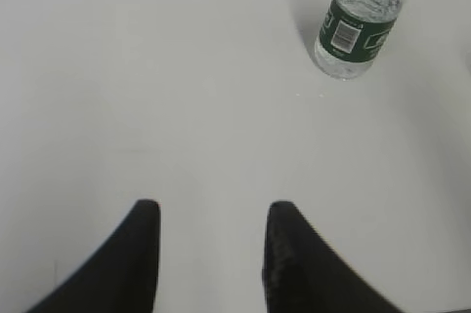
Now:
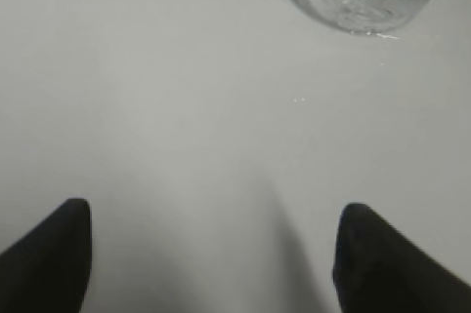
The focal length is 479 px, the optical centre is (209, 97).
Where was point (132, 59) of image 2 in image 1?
[234, 59]
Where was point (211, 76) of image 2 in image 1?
[265, 75]
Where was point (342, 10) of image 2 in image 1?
[327, 64]
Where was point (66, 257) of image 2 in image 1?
on the gripper
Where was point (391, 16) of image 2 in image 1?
[347, 72]
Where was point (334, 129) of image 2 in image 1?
[308, 109]
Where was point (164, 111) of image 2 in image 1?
[243, 84]
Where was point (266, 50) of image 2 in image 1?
[292, 71]
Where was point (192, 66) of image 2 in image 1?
[258, 69]
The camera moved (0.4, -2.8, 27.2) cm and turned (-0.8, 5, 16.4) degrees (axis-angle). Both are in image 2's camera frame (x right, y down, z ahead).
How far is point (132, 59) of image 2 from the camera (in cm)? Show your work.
Same point in image 1: (234, 59)
Lens distortion: small
With the camera's turn undone = (234, 59) rotated by (0.8, -5, -16.4) degrees = (180, 53)
Parallax in x = 180 - 132 = 48 px
Pixels from centre = 180 - 209 = -29 px
Depth = (focal length · move right - pixels from centre · move ahead) / parallax = (479 · 0.4 - (-29) · 27.2) / 48 = (191.6 - (-788.8)) / 48 = 980.4 / 48 = 20.4 cm
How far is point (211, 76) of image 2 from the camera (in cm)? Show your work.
Same point in image 1: (265, 75)
Lens distortion: small
With the camera's turn undone = (265, 75) rotated by (0.8, -5, -16.4) degrees = (214, 60)
Parallax in y = 60 - 76 = -16 px
Pixels from centre = 60 - 97 = -37 px
Depth = (focal length · move down - pixels from centre · move ahead) / parallax = (479 · (-2.8) - (-37) · 27.2) / (-16) = (-1341.2 - (-1006.4)) / (-16) = -334.8 / (-16) = 20.9 cm
